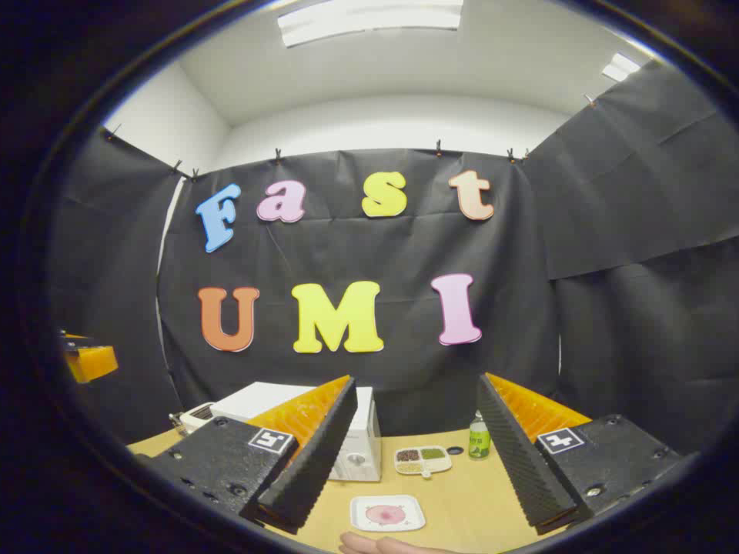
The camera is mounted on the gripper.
[request] Between the green bottle at (480, 440) and the oven at (364, 451), what's the distance? Roughly is fine.
[reply] 31 centimetres
[request] Between the spot at pixel (471, 352) and the spot at pixel (321, 275), what's the distance? Roughly is fine.
[reply] 65 centimetres
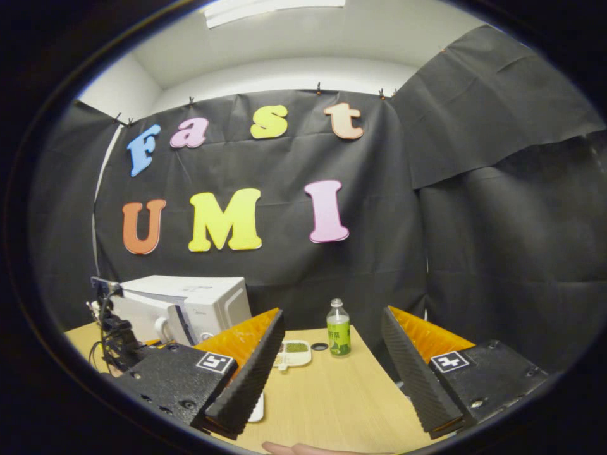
[request] Between the spot at pixel (230, 321) and the spot at pixel (191, 213), what's the distance? Roughly is fine.
[reply] 60 centimetres
[request] Between the spot at pixel (210, 344) and the spot at pixel (164, 171), what's the distance? Roughly is fine.
[reply] 107 centimetres
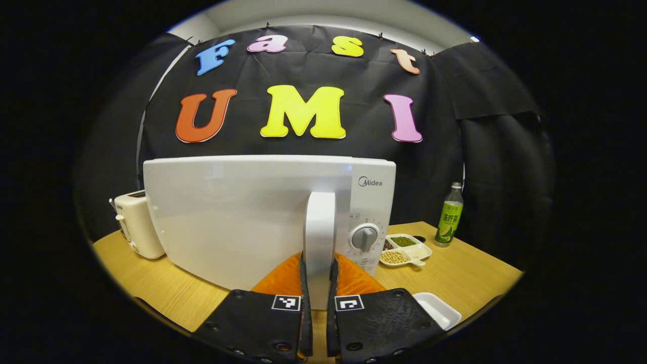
[request] Between the green-labelled bottle at (450, 216) and the microwave oven at (252, 212), what's the distance? Roughly is fine.
[reply] 45 centimetres
[request] Between the spot at pixel (310, 133) and the grey dial at (364, 237), what's the distance? Roughly is fine.
[reply] 50 centimetres
